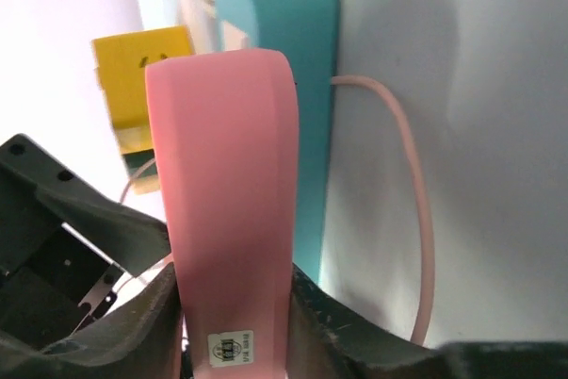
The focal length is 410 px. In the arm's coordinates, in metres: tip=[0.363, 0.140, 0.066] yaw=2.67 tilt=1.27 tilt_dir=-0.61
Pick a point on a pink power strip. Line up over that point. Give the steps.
Pink power strip: pixel (221, 95)
Spot straight below the gripper: (370, 234)
Gap right in the image ≈ 0.014 m, ignoring height (the point only appears left of the landing spot because of the viewpoint)
Gap up in the image ≈ 0.074 m
Image right, in the arm's axes = (cos(yaw), sin(yaw)) = (cos(2.67), sin(2.67)) = (-0.891, 0.454)
Image up, in the arm's axes = (-sin(yaw), cos(yaw)) = (-0.454, -0.891)
Move = gap right × image right + gap up × image up = 0.014 × (-0.891, 0.454) + 0.074 × (-0.454, -0.891) = (-0.046, -0.060) m
Goal = tip + move = (0.363, 0.140) + (-0.046, -0.060) = (0.317, 0.080) m
Length of the move = √((-0.046)² + (-0.060)²) = 0.076 m
Already lined up (within 0.02 m)? 0.076 ≥ 0.02, so no
